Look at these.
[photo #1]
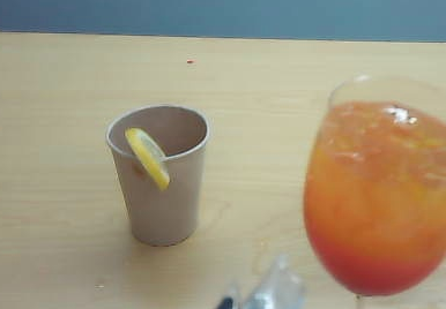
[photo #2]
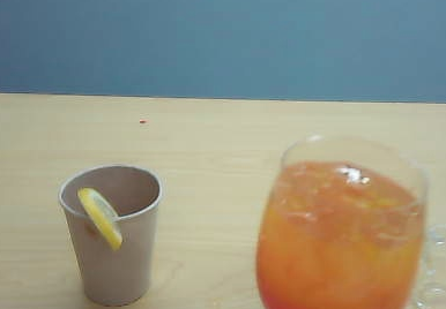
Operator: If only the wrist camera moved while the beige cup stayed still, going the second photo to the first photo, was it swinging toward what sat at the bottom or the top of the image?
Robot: the bottom
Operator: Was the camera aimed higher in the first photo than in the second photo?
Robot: no
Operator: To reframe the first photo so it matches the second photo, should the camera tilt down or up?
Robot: up
